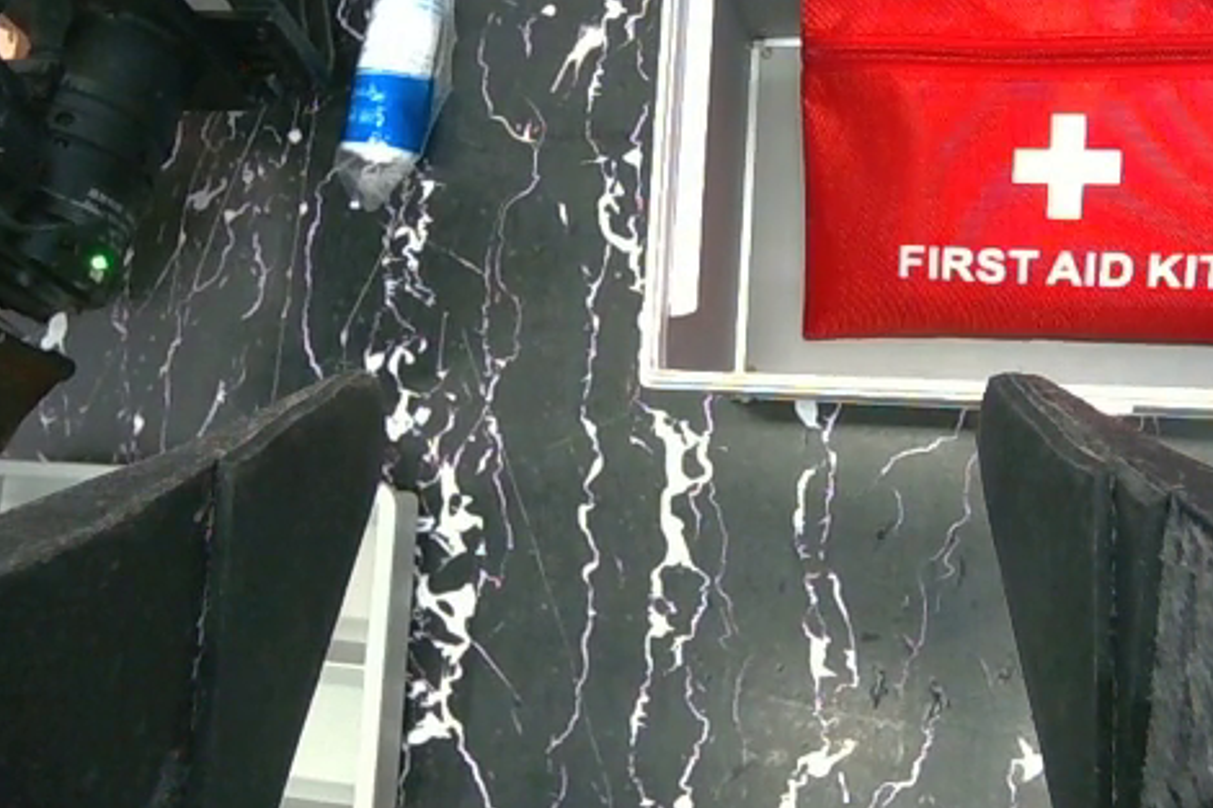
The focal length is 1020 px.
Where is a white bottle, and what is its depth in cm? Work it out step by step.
Pixel: (403, 73)
Endpoints: (356, 68), (447, 89)
Size in pixels = √((447 − 356)² + (89 − 68)²) = 93 px
Physical size ≈ 3.9 cm
Depth = focal length × physical size / size in pixels = 1020 × 3.9 / 93 = 42.8 cm
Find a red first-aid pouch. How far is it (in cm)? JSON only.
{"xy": [1046, 156], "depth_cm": 35.8}
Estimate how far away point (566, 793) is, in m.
0.41
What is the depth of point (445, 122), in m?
0.46
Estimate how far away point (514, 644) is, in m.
0.42
